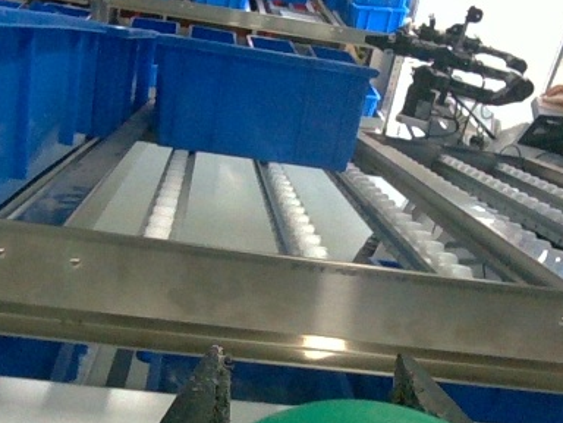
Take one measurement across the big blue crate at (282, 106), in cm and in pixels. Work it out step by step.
True span ≈ 30.9 cm
Edges: (159, 89), (359, 118)
Span in pixels = √((359 − 159)² + (118 − 89)²) = 202 px
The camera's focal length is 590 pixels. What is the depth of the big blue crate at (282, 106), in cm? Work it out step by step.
Distance = focal length × true span / span in pixels = 590 × 30.9 / 202 = 90.3 cm
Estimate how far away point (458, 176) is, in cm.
130.3
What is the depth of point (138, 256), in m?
0.44
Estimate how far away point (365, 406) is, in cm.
7.1
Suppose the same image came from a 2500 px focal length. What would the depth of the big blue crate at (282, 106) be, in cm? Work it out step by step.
Distance = focal length × true span / span in pixels = 2500 × 30.9 / 202 = 382.4 cm
